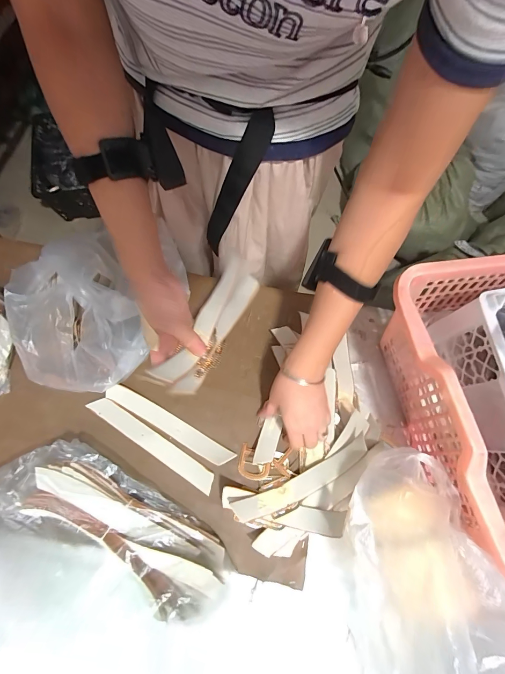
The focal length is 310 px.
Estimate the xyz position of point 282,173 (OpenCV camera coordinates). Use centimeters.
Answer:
(3.8, -21.2, 41.9)

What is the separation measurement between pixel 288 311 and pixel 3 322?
0.47m

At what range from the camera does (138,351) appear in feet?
1.58

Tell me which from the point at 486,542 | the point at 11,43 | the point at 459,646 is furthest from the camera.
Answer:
the point at 11,43

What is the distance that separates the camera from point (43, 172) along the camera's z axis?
1339mm

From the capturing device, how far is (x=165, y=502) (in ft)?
1.44

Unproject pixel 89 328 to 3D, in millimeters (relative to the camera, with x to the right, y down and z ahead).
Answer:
(-241, -11, 454)

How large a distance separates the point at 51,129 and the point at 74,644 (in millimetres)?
1861

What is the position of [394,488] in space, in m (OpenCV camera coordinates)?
(0.159, 0.172, 0.347)

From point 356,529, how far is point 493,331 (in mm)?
282

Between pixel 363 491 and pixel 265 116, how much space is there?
0.44m

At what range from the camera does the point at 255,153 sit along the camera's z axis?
14.68 inches

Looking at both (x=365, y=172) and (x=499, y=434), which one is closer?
(x=365, y=172)

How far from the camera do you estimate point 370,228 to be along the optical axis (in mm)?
332

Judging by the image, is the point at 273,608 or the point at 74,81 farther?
the point at 273,608

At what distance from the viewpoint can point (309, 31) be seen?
23.1cm

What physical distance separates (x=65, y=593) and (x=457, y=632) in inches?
17.02

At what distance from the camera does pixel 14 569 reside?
0.37 meters

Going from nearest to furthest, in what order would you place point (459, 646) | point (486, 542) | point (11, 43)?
point (459, 646) → point (486, 542) → point (11, 43)

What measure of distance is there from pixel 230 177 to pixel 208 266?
32.5 centimetres

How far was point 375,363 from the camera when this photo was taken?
21.52 inches

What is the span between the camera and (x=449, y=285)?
1.484 ft

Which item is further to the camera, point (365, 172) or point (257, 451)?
point (257, 451)
